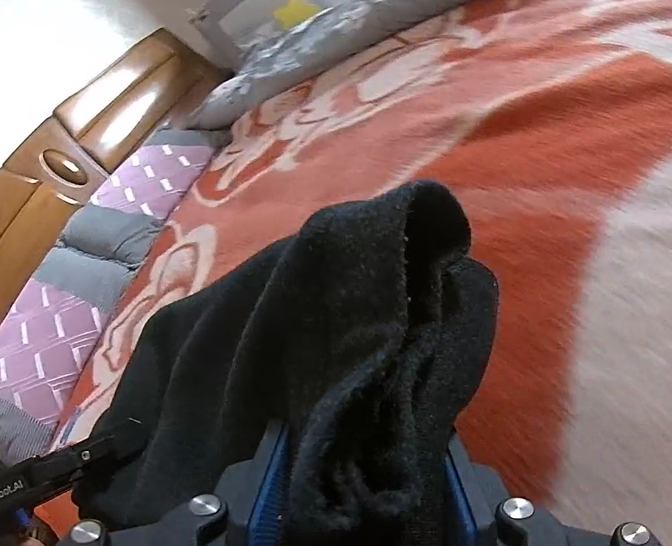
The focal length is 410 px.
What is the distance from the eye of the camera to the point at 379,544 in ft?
0.270

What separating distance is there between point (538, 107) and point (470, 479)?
14.05 inches

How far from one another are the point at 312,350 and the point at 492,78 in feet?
1.494

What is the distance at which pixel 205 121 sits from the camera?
1.300 metres

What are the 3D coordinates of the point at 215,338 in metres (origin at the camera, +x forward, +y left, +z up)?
(0.162, 0.050, -0.026)

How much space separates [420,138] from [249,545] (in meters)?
0.438

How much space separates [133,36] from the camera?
1.433m

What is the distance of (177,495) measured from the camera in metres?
0.136

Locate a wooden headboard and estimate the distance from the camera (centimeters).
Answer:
(32, 180), 100.1 centimeters

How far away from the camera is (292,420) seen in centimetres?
10.6

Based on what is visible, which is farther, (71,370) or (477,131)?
(71,370)

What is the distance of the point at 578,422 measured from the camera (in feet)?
0.511

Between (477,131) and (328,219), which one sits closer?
(328,219)

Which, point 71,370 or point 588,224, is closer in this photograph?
point 588,224

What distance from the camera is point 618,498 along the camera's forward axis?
12.1cm

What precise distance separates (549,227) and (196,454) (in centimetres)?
24.1

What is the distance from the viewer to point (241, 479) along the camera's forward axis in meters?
0.081

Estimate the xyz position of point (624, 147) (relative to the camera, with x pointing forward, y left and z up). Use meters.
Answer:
(0.236, -0.207, 0.100)
